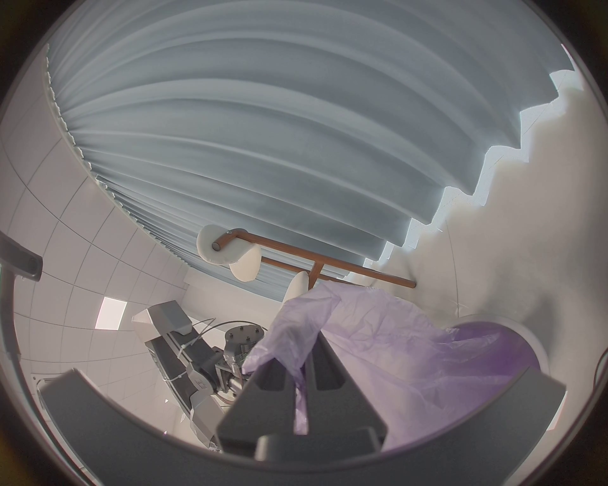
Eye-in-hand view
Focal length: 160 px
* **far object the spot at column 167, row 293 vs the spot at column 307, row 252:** The spot at column 167, row 293.
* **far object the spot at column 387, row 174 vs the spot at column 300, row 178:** The spot at column 300, row 178.
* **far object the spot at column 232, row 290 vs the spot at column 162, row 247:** The spot at column 232, row 290.
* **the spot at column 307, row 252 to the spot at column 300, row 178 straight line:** 11.4 inches.
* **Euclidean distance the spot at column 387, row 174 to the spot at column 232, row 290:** 156.4 inches.
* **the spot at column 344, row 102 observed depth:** 11.6 inches.
